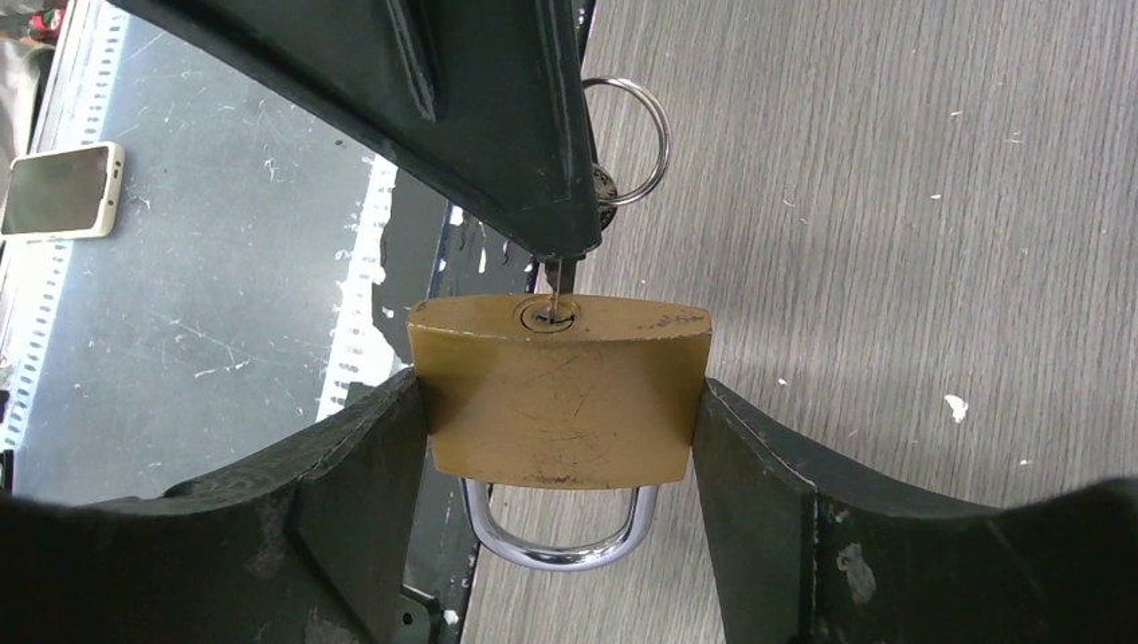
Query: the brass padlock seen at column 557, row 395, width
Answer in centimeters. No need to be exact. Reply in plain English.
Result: It's about 6 cm across.
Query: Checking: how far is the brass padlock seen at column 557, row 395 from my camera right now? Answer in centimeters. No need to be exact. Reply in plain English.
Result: I'd say 13 cm.
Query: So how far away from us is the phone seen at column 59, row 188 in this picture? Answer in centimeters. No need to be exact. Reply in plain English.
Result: 50 cm.
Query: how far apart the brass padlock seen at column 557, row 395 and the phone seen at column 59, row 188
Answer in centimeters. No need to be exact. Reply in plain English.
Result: About 59 cm apart.
